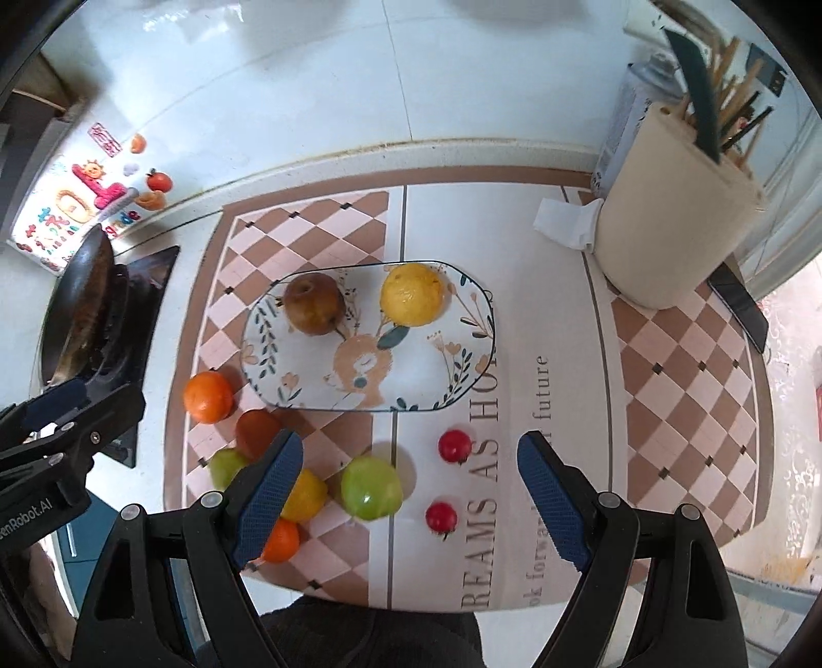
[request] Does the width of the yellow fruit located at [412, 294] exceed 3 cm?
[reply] Yep
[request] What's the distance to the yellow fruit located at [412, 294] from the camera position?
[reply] 28.2 cm
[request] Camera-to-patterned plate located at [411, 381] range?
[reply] 31.4 cm
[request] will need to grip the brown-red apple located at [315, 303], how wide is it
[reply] 6.1 cm
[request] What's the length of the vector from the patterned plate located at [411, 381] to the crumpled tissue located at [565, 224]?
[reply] 27.2 cm
